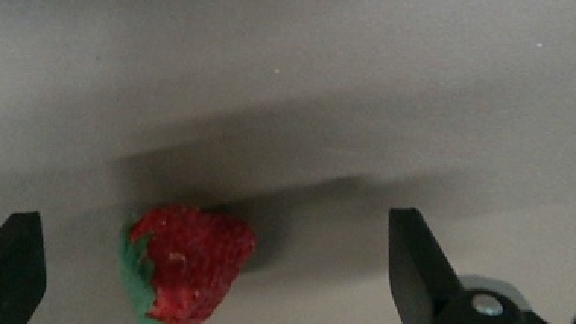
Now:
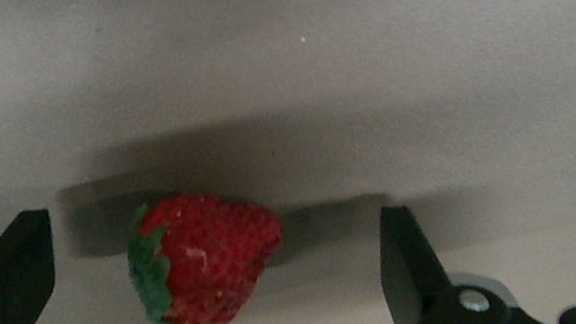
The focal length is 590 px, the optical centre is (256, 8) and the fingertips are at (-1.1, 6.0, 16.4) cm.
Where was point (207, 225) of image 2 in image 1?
[188, 233]
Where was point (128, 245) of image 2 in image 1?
[119, 246]
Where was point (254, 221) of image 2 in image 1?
[230, 230]
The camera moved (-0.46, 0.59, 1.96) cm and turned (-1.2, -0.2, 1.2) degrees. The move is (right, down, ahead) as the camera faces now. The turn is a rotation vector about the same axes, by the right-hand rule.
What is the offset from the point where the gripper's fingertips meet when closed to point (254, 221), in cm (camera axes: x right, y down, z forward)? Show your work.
Match in image 1: (230, 230)
Lens distortion: small
With the camera's turn undone = (230, 230) rotated by (1.2, 0.2, -1.2) degrees = (237, 216)
Shift in x = 237 - 254 = -17 px
Pixels from centre = 237 - 256 = -19 px
Depth = (focal length * move right - pixels from centre * move ahead) / shift = (590 * (-0.46) - (-19) * 1.96) / (-17) = (-271.4 - (-37.24)) / (-17) = -234.16 / (-17) = 13.8 cm
Right of the camera = (x - centre x) * depth / focal length = (254 - 256) * 13.8 / 590 = 0.0 cm
Down from the camera = (y - centre y) * depth / focal length = (221 - 8) * 13.8 / 590 = 5.0 cm
From the fingertips = (right, down, depth) - fingertips = (0.0, 5.0, 13.8) - (-1.1, 6.0, 16.4) = (1.1, -1.0, -2.6) cm
Between the fingers? maybe
